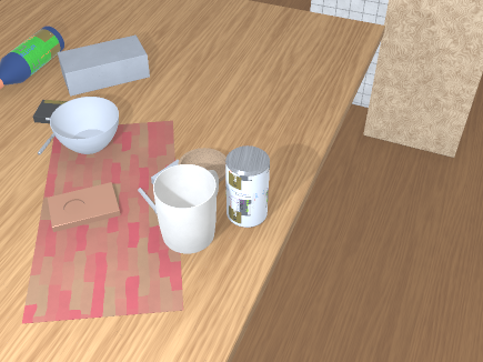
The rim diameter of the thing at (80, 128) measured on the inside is 0.122 m.
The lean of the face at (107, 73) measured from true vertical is 0 degrees.
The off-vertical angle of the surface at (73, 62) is 90 degrees.
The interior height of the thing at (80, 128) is 0.057 m.
